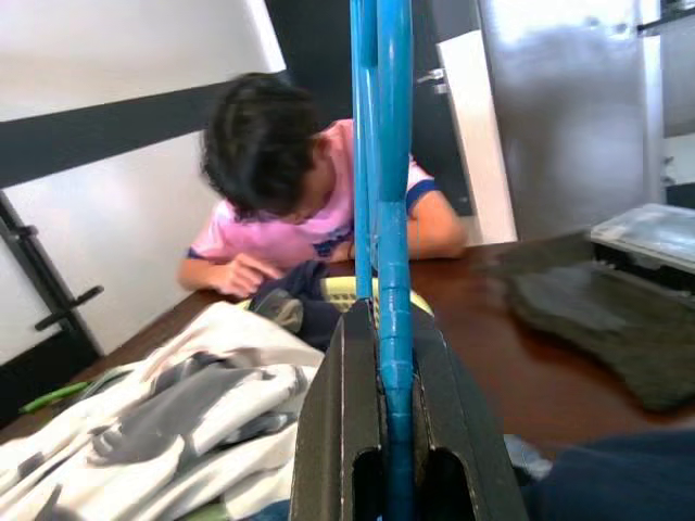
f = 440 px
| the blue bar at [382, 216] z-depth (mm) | 80 |
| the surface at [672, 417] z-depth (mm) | 291 |
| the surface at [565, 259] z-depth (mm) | 507 |
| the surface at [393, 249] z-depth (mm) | 79 |
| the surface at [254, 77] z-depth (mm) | 645 |
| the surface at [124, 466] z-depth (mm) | 226 |
